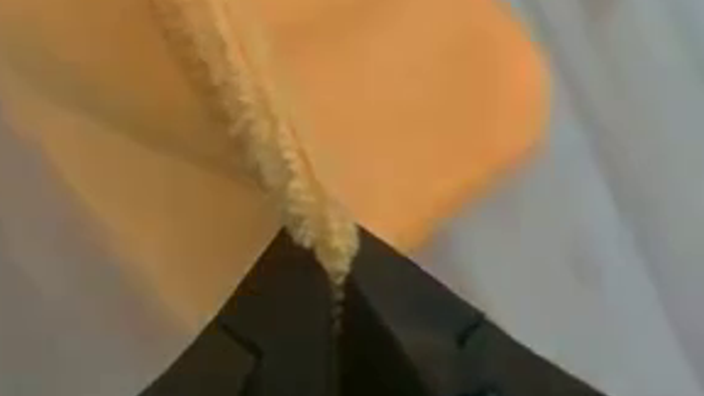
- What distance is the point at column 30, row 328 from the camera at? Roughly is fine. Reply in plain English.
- Close to 197 mm.
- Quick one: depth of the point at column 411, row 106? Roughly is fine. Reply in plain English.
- Depth: 253 mm.
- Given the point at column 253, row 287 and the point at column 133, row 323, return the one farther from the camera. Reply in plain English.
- The more distant is the point at column 133, row 323.
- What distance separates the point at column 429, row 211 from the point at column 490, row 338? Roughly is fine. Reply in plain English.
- I get 177 mm.
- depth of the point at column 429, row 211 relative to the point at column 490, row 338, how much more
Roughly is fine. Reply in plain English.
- Approximately 176 mm.
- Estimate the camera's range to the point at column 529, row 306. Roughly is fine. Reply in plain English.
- I'd estimate 274 mm.
